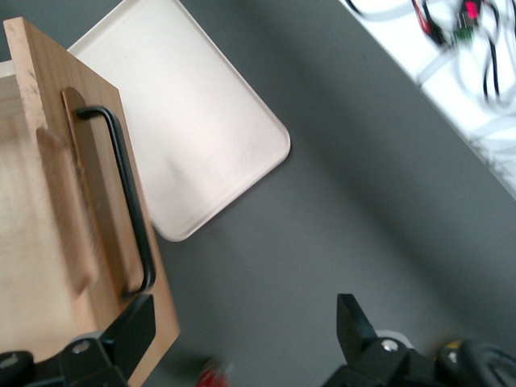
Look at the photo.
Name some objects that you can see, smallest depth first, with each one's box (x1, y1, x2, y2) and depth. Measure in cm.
- wooden drawer box: [0, 19, 179, 385], 17.6 cm
- red object: [412, 0, 432, 35], 49.7 cm
- white rectangular tray: [69, 0, 290, 241], 52.8 cm

